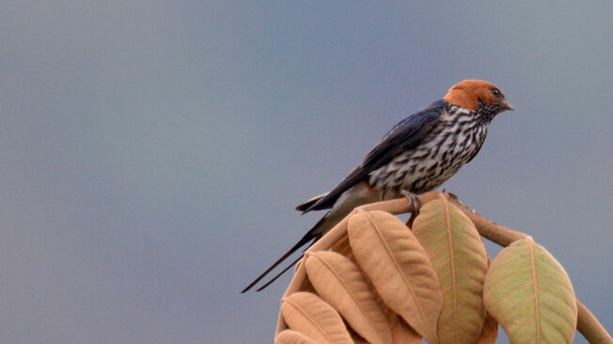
How far back from the lens is point (x=528, y=307), in metres?

0.69 metres

What's the depth of the cluster of leaves at (x=419, y=302) in this frame, in metres?

0.70 metres

Between the green leaf at (x=454, y=276) and the cluster of leaves at (x=419, y=302), what's the distance, in metres?

0.03 metres

Can you tell how far the green leaf at (x=454, y=276) is from the camera, in metres?

0.72 metres

